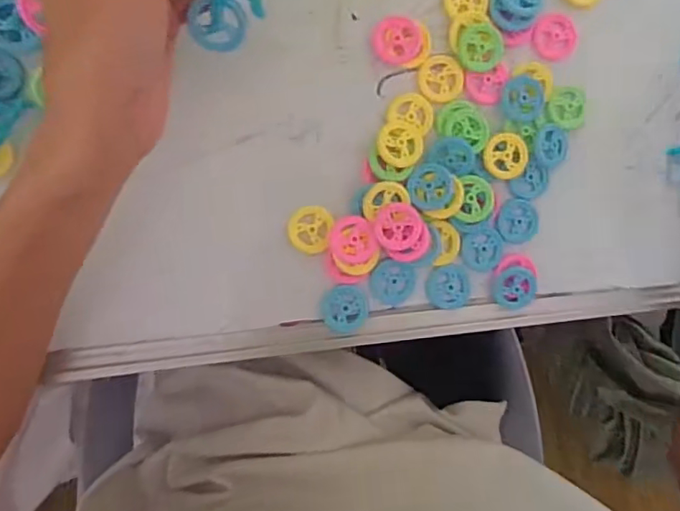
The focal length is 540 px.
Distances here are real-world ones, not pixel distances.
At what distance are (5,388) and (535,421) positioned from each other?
0.432 metres

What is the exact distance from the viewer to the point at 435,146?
33.8 centimetres

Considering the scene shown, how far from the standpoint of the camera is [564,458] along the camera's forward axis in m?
0.921

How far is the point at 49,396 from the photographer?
2.437 ft

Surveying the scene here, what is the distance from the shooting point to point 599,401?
732 mm

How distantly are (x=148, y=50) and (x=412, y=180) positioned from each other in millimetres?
175

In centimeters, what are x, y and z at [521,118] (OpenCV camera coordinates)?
(11.9, -9.0, 34.7)

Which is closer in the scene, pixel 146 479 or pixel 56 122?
pixel 56 122

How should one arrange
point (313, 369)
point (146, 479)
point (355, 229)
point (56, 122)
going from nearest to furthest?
point (56, 122), point (355, 229), point (313, 369), point (146, 479)

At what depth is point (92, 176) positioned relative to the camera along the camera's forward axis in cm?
23.2

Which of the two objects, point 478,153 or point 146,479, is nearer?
point 478,153

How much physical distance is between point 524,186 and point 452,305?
9.3 cm

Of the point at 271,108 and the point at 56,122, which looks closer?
the point at 56,122

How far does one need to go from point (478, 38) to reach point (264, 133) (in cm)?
14.9

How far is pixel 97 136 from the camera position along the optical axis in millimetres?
223

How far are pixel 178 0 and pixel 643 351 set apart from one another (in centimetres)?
63.2

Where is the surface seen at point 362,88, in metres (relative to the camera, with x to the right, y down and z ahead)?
(0.015, -0.106, 0.340)

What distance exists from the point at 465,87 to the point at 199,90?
0.167 meters

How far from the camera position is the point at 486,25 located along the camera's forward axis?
334mm

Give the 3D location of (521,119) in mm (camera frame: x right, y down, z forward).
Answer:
(120, -89, 347)

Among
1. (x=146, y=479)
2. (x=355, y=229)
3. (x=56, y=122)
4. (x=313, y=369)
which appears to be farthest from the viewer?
(x=146, y=479)

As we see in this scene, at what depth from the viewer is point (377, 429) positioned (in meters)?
0.411

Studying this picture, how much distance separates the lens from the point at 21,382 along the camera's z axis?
29.6 centimetres
